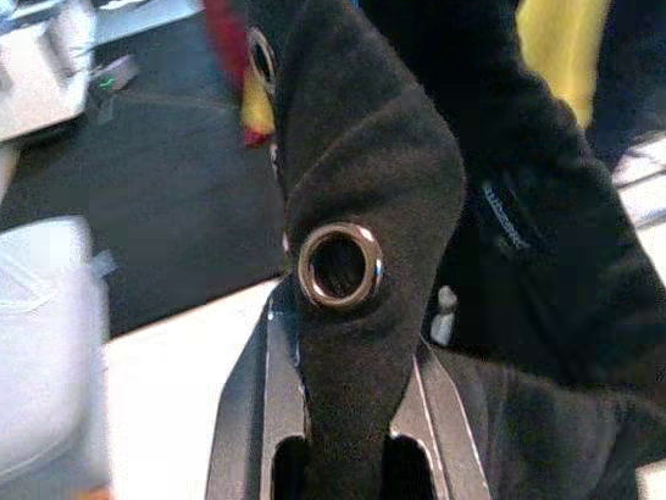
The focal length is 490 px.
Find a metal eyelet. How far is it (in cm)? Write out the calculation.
Pixel: (348, 237)
Edges: (340, 223), (340, 310)
Apparent span = 310 - 223 = 87 px
Physical span: about 1.2 cm
Distance = focal length * physical span / apparent span = 490 * 1.2 / 87 = 6.8 cm
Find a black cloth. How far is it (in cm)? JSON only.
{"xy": [370, 157], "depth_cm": 6.8}
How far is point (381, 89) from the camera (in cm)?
7.0
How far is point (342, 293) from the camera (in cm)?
6.8
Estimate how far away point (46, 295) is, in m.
0.749
